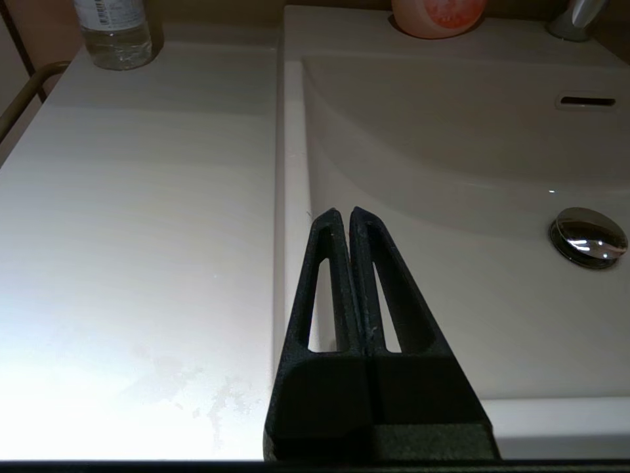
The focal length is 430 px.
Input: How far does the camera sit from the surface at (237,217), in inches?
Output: Approximately 12.9 inches.
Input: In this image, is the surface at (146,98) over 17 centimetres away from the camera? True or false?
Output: True
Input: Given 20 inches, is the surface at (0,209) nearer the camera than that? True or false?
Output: True
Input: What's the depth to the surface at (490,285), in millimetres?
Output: Somewhere near 379 millimetres.
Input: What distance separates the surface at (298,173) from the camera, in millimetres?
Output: Its depth is about 265 millimetres.
